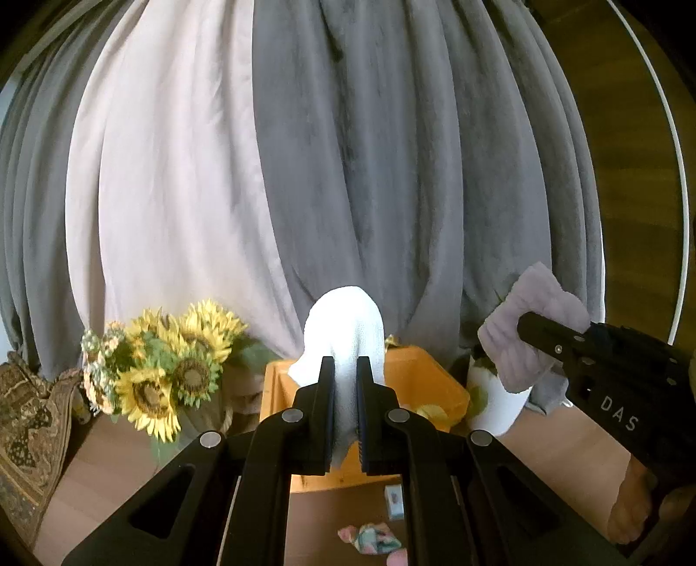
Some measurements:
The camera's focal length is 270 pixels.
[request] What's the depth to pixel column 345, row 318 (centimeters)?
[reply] Somewhere near 14.1 cm.
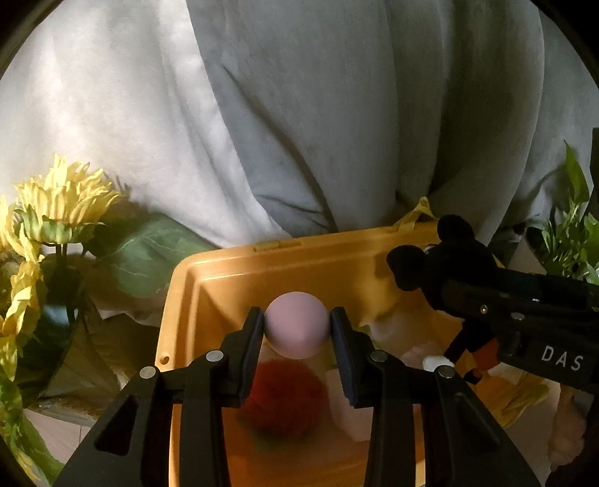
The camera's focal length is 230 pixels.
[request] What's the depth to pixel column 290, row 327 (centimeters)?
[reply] Somewhere near 10.7 cm.
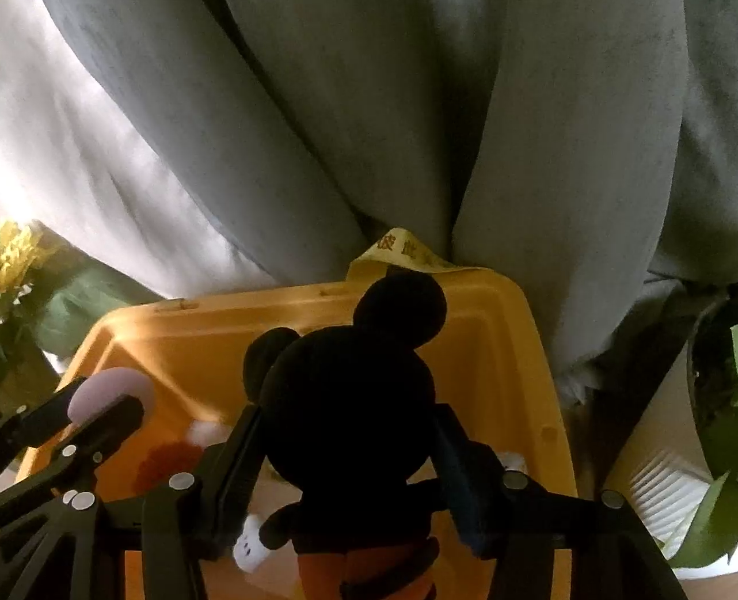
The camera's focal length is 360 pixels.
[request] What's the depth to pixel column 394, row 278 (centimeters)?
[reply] Somewhere near 13.9 cm.
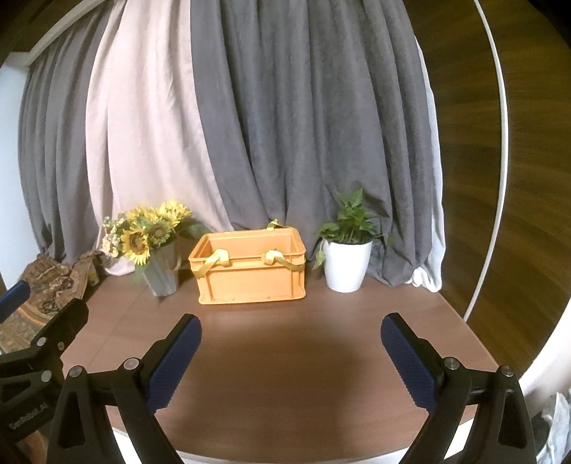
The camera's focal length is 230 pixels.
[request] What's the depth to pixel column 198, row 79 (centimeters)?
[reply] Somewhere near 56.8 cm.
